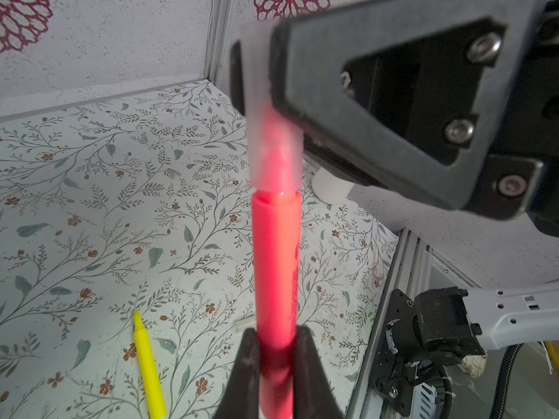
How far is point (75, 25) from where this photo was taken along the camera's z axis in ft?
1.423

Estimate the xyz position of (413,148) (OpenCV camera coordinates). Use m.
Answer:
(0.039, -0.017, 0.068)

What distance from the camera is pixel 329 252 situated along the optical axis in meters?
0.503

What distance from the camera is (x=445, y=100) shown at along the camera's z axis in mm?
75

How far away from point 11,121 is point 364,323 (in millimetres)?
709

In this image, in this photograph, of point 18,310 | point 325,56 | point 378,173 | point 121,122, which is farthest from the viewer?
point 121,122

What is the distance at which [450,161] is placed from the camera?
7.6 cm

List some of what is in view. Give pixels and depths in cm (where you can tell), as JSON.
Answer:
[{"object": "red-pink pen", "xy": [276, 254], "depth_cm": 6.9}, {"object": "clear pen cap", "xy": [276, 160]}]

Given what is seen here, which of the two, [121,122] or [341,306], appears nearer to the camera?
[341,306]

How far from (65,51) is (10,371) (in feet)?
1.656

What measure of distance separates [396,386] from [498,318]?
18.1 cm

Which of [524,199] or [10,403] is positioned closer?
[524,199]

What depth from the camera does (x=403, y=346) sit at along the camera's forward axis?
1.304 ft

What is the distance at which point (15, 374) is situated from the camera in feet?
0.803

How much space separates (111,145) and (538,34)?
55.7 centimetres

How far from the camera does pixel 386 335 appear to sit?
1.392 ft

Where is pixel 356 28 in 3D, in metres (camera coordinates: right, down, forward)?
(0.017, -0.037, 0.051)

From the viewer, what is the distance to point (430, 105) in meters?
0.078
